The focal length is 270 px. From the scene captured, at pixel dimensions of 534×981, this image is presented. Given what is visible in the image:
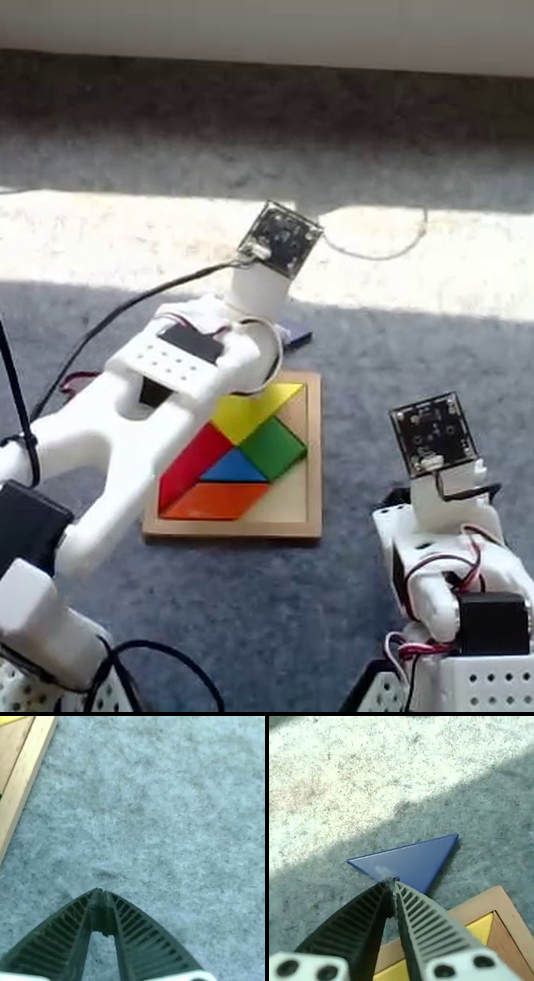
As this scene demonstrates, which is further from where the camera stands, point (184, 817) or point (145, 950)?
point (184, 817)

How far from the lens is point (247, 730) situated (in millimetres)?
176

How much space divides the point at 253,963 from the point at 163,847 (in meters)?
0.080

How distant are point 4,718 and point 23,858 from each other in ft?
0.247

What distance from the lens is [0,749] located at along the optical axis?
135mm

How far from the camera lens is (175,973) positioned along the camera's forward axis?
0.264 ft

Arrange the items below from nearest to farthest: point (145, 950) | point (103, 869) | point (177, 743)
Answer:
point (145, 950), point (103, 869), point (177, 743)

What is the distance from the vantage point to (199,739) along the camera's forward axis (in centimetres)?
16.9

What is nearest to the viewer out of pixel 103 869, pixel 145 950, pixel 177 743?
pixel 145 950

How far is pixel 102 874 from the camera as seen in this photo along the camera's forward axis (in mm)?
142

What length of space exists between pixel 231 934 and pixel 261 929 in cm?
1.8

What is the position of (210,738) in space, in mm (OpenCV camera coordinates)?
(49, -70, 171)

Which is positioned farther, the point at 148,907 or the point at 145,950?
the point at 148,907

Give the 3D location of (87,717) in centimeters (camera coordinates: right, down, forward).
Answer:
(-2.7, -7.8, 15.7)

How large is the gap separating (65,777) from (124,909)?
0.269 feet

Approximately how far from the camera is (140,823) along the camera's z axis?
0.151 m

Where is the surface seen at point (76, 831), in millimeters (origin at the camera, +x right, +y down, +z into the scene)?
(-30, -9, 143)

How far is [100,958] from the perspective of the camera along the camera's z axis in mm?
134

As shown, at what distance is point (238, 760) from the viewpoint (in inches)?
6.74

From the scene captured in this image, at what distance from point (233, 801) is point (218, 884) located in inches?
2.03

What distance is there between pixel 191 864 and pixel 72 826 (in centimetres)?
7.0

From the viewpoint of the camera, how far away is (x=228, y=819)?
16.2 cm

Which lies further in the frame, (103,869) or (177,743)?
(177,743)
